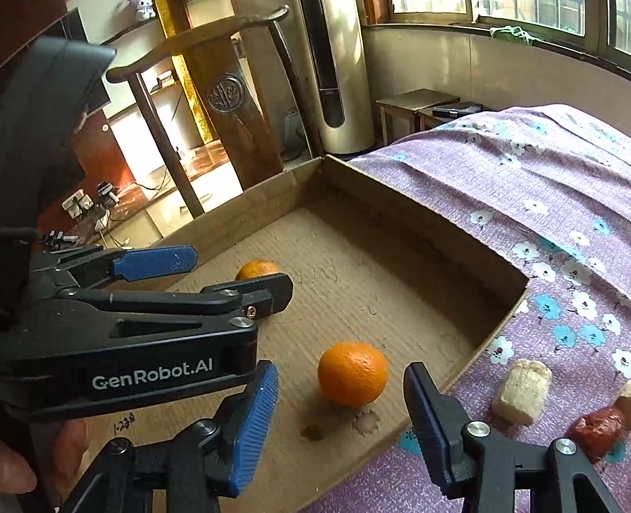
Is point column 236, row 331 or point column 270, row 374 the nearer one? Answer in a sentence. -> Point column 236, row 331 is the nearer one.
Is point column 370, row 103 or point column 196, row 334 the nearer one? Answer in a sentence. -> Point column 196, row 334 is the nearer one.
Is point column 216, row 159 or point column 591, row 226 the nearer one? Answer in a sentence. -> Point column 591, row 226 is the nearer one.
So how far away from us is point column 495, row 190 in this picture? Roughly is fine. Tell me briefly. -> Around 27 centimetres.
